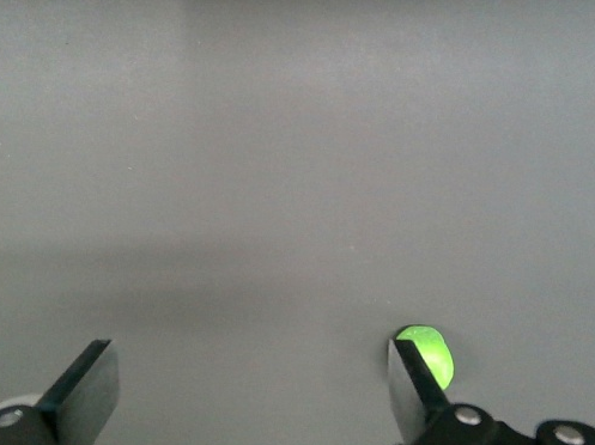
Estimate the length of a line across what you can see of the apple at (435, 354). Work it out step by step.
Physical size ≈ 7.4 cm
Edge pixels: (410, 326), (453, 375)
Size in the image = √((453 - 410)² + (375 - 326)²) = 65 px
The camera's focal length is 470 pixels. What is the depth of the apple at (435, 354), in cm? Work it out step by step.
Distance = focal length · physical size / size in the image = 470 · 7.4 / 65 = 53.5 cm
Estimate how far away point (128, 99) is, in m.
0.56
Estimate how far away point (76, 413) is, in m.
0.12
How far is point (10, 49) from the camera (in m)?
0.55
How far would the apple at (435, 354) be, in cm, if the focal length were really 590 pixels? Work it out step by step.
Distance = focal length · physical size / size in the image = 590 · 7.4 / 65 = 67.2 cm
